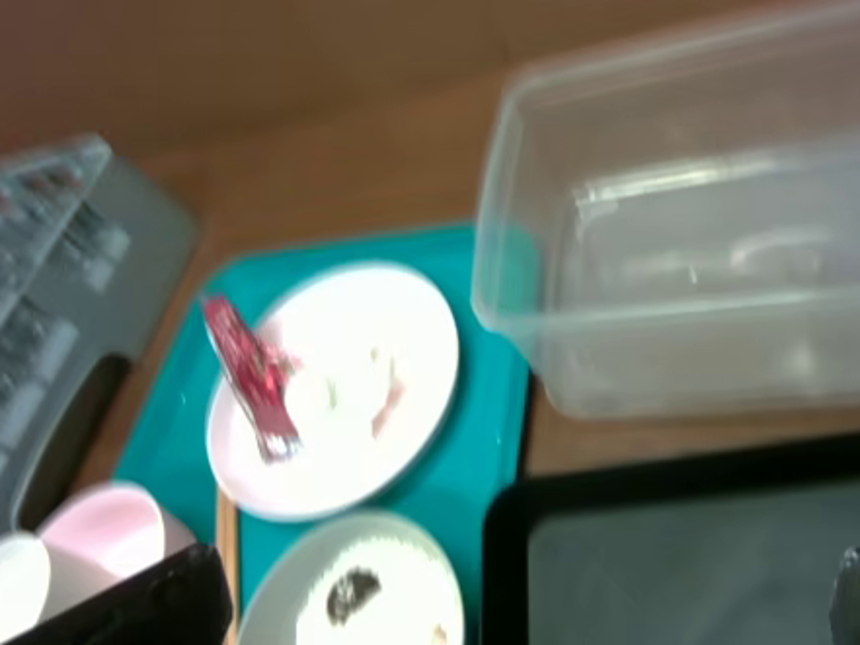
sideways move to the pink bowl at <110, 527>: Left 0.272 meters
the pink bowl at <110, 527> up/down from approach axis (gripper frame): Down 0.203 meters
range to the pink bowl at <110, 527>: 0.406 meters
